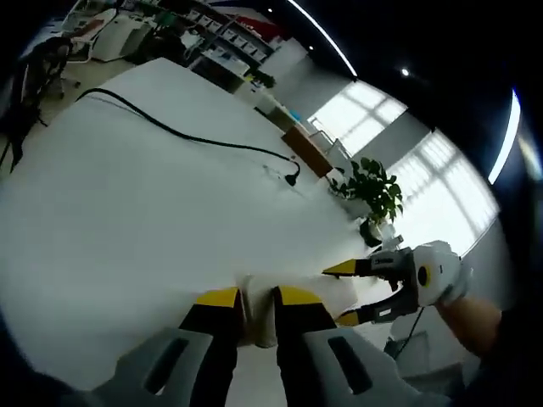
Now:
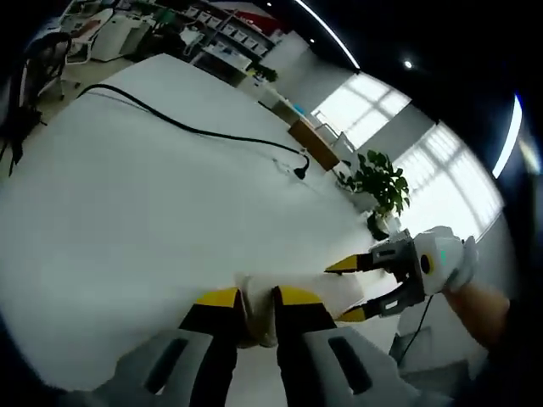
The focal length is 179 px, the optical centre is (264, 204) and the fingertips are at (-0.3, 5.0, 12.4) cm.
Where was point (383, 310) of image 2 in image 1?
[377, 317]
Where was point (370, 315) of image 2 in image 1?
[363, 320]
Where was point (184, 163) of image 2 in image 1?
[176, 169]
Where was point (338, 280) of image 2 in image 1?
[336, 283]
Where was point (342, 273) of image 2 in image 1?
[339, 276]
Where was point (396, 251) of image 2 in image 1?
[394, 260]
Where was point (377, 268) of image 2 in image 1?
[373, 275]
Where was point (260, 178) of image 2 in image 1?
[252, 185]
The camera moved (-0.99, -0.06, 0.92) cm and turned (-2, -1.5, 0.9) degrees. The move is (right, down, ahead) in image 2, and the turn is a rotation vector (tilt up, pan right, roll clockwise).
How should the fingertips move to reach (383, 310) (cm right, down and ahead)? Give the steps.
Match in image 1: (377, 317)
Lens distortion: too large to triangulate
Estimated depth ~ 15.8 cm
Right of the camera ~ 15.1 cm
Down from the camera ~ 13.4 cm
Offset = (right, down, depth) - fingertips = (15.1, 13.4, 15.8) - (-0.3, 5.0, 12.4) = (15.4, 8.4, 3.4) cm
Between the fingers? no
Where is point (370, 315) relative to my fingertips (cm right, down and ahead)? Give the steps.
Match in image 1: (363, 320)
Lens distortion: too large to triangulate
Estimated depth ~ 16.5 cm
Right of the camera ~ 13.5 cm
Down from the camera ~ 14.0 cm
Offset = (right, down, depth) - fingertips = (13.5, 14.0, 16.5) - (-0.3, 5.0, 12.4) = (13.8, 9.0, 4.1) cm
Between the fingers? no
